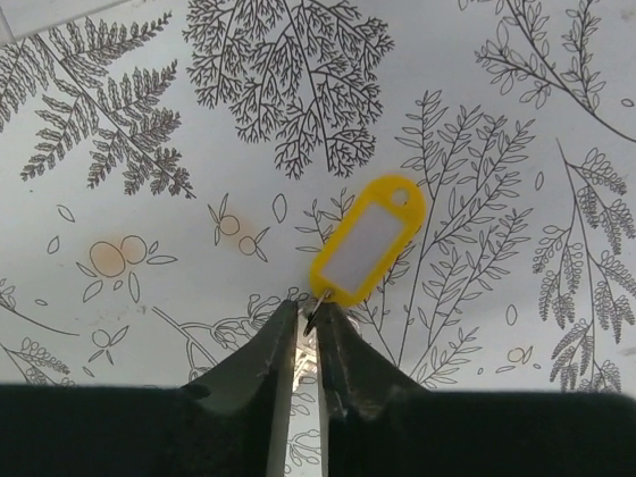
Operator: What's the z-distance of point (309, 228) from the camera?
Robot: 0.145 m
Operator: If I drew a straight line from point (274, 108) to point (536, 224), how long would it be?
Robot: 0.093 m
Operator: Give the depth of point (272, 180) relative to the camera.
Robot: 0.141 m
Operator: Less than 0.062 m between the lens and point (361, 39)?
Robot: no
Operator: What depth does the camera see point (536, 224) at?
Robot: 0.146 m
